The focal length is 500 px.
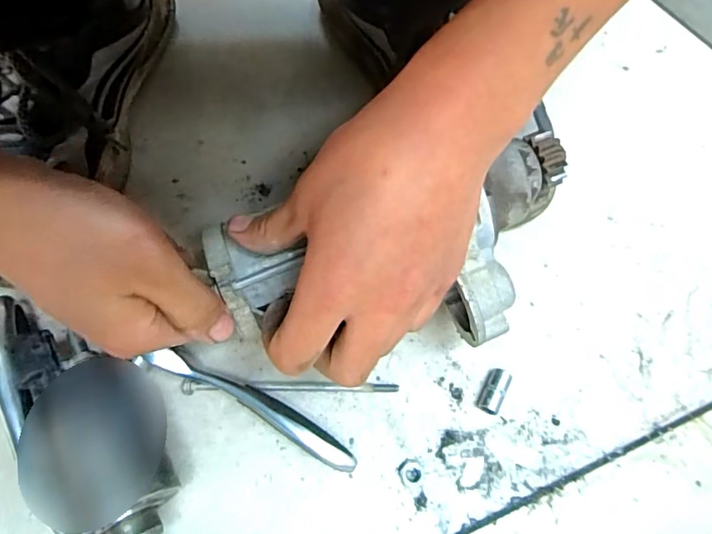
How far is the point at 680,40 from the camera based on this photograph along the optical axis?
1.379ft

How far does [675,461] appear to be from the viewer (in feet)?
0.93

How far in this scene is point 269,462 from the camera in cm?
27.9

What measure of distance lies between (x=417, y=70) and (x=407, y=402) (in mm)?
188

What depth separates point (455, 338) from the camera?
0.31 meters

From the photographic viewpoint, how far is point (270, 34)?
42.6cm

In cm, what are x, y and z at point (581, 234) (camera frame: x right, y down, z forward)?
(15.7, -2.3, 34.5)

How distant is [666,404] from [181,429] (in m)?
0.29

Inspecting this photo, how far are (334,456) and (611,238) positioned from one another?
23.7cm

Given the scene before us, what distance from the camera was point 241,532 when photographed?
0.862ft

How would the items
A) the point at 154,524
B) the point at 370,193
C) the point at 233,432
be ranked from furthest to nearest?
the point at 233,432 > the point at 154,524 > the point at 370,193

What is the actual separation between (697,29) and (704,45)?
1.4 cm

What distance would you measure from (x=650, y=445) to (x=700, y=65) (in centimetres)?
32.3

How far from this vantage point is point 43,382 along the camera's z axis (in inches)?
10.15

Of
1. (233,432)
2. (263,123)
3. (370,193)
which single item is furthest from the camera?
(263,123)

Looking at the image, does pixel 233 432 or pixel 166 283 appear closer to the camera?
pixel 166 283

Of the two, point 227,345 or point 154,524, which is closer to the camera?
point 154,524

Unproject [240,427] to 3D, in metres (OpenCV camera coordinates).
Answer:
(-0.067, 0.093, 0.287)

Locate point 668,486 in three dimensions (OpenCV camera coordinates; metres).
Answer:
(0.176, 0.123, 0.279)

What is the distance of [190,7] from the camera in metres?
0.43

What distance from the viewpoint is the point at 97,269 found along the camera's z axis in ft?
0.65

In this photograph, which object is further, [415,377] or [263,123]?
[263,123]

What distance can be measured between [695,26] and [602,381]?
324 millimetres
